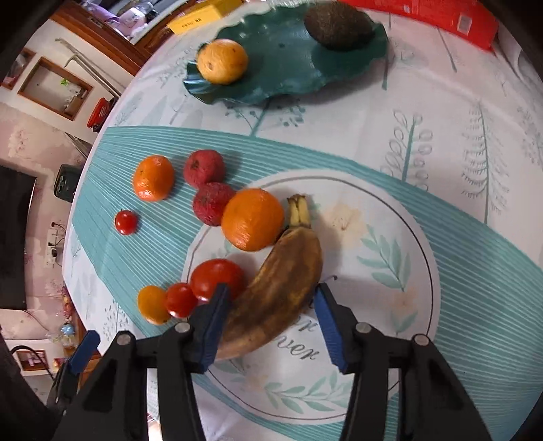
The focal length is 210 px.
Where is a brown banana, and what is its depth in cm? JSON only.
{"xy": [281, 290], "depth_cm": 10.6}
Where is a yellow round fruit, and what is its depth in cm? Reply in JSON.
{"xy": [151, 297], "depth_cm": 14.9}
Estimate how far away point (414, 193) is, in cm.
11.8
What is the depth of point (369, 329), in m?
0.07
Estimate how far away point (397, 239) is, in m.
0.12
